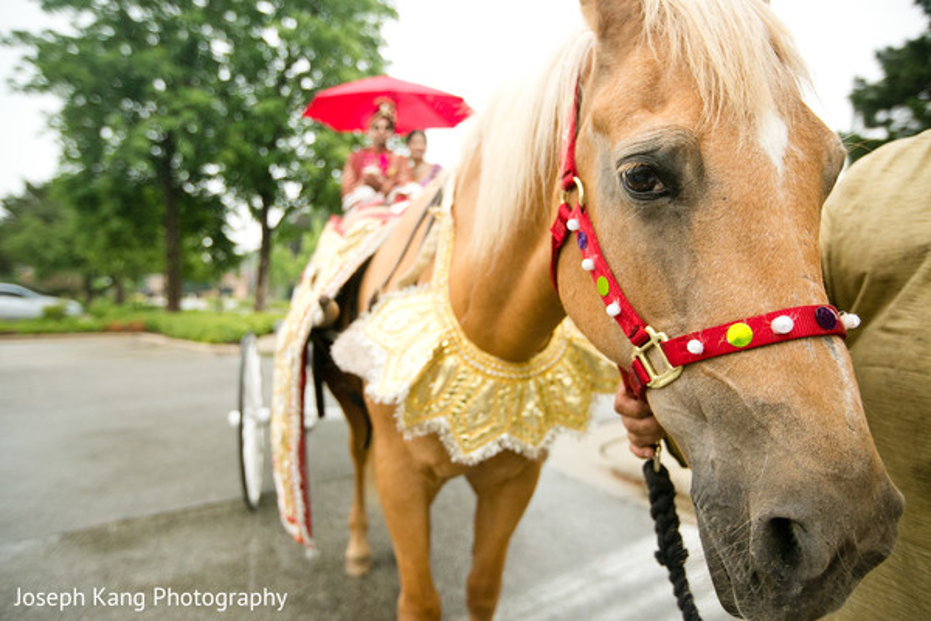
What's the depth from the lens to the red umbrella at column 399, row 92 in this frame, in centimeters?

340.0 centimeters, roughly.

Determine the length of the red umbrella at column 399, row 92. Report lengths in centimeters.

About 100.0 centimeters.

